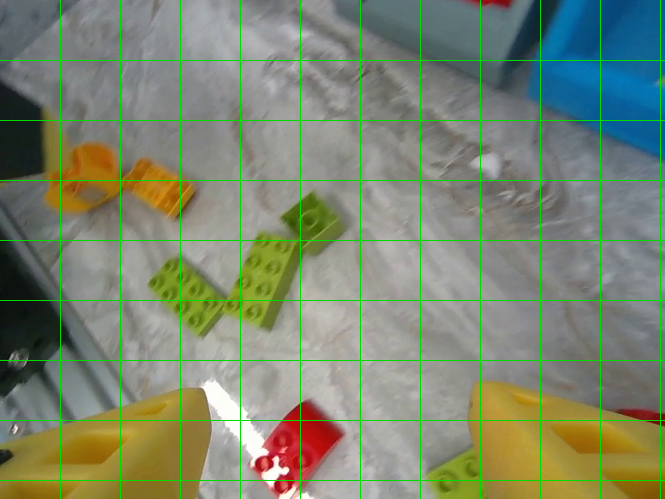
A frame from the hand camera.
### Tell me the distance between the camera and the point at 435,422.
236 millimeters

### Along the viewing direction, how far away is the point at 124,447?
65 millimeters

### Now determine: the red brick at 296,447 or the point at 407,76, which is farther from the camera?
The point at 407,76

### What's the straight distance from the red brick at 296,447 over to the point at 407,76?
285 millimeters

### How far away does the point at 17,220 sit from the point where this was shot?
382 millimeters

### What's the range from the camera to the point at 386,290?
272 millimeters

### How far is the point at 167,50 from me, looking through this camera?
417 millimeters

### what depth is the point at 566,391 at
226 millimeters

